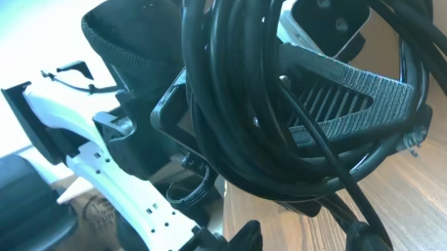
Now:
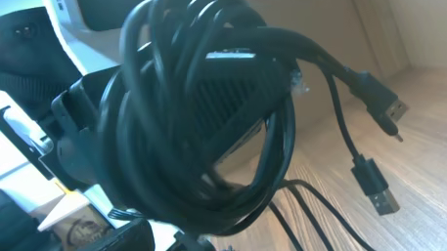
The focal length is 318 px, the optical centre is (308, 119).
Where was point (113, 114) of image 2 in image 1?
moved
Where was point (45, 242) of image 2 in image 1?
[62, 214]
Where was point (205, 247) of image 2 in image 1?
[219, 246]
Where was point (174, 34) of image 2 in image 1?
moved
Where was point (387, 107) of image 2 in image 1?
moved
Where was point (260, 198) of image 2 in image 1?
moved
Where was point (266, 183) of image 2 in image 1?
moved
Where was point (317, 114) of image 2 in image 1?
hidden
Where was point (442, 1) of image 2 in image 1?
out of view
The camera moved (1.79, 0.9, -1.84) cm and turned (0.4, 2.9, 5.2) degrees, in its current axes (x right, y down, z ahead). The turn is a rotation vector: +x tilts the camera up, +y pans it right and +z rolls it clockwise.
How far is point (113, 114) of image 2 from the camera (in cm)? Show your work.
Same point in image 1: it moved, so can't triangulate
Depth by eye ≈ 10.3 cm
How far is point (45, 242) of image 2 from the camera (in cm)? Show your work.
Same point in image 1: (62, 214)
Lens distortion: small
Corrected for the turn = (62, 214) rotated by (-0.4, -2.9, -5.2) degrees = (45, 244)
Parallax in y = 244 - 242 = 2 px, too small to triangulate
Depth by eye ≈ 224.0 cm
